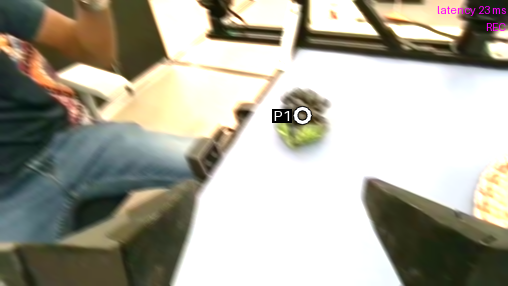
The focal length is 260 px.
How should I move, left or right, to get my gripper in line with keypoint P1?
Should be right.
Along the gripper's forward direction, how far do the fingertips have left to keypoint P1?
Roughly 11.5 inches.
